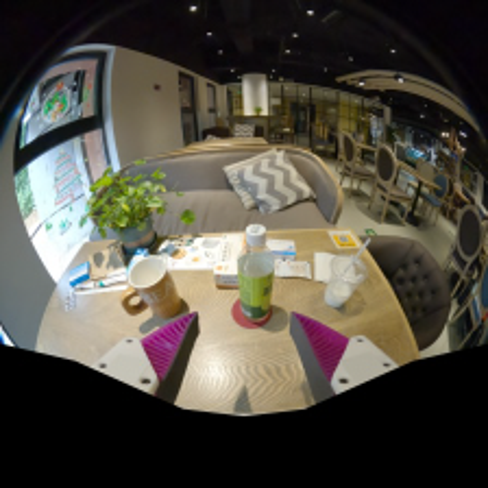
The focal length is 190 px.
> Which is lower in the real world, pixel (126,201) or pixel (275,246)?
pixel (275,246)
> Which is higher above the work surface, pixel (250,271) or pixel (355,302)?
pixel (250,271)
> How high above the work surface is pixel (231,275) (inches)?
approximately 1.9 in
